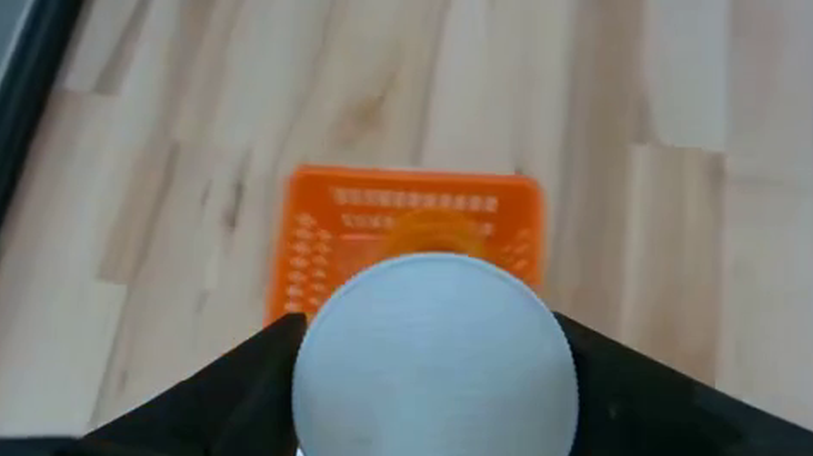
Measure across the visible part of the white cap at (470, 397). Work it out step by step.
Physical size ≈ 4.4 cm
Edges: (294, 397), (577, 397)
Size in the image = 577 - 294 = 283 px
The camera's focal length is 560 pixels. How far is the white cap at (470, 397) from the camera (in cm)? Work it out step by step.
Depth = focal length · physical size / size in the image = 560 · 4.4 / 283 = 8.7 cm
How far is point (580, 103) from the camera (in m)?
0.303
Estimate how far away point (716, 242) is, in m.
0.273
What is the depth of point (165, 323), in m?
0.302
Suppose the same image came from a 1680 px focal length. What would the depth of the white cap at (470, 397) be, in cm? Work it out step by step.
Depth = focal length · physical size / size in the image = 1680 · 4.4 / 283 = 26.1 cm
